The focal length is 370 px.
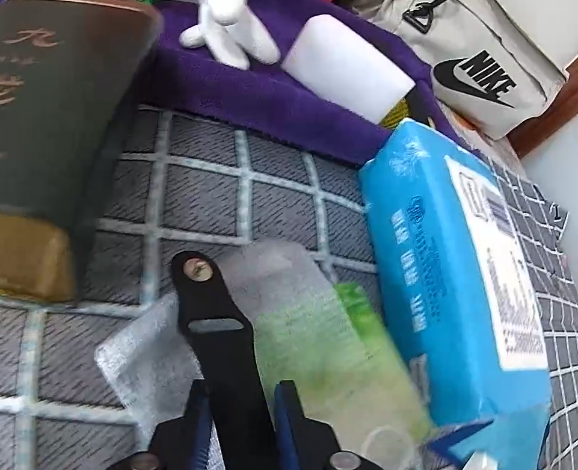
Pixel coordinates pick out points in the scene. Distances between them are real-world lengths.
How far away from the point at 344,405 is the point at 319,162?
147mm

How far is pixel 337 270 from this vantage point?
188mm

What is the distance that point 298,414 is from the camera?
9.1 cm

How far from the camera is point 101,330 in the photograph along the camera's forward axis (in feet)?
0.383

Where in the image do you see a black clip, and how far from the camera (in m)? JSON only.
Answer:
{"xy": [224, 361], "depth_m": 0.108}

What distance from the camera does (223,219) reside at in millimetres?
169

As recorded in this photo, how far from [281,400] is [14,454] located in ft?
0.299

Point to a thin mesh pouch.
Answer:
(152, 355)

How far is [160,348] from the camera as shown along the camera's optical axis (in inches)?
4.61

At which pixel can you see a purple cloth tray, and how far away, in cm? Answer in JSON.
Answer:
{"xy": [272, 91], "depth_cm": 18.4}

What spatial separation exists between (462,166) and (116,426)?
0.211m

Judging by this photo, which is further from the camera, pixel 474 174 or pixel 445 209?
pixel 474 174

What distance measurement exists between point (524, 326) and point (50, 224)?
20.0cm

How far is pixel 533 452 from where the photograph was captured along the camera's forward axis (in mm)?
199

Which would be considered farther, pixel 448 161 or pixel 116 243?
pixel 448 161

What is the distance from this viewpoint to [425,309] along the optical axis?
160 millimetres

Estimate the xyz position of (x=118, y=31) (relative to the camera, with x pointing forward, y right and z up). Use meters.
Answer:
(0.114, -0.060, 0.080)

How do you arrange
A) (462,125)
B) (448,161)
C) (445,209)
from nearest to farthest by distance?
(445,209), (448,161), (462,125)

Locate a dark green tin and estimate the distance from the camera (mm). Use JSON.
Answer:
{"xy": [8, 133], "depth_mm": 73}

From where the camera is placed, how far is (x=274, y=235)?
0.595 feet

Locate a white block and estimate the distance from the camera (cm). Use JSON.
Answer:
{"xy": [350, 67], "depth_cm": 22.8}

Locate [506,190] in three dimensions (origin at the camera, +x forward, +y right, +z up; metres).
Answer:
(0.403, 0.271, 0.065)
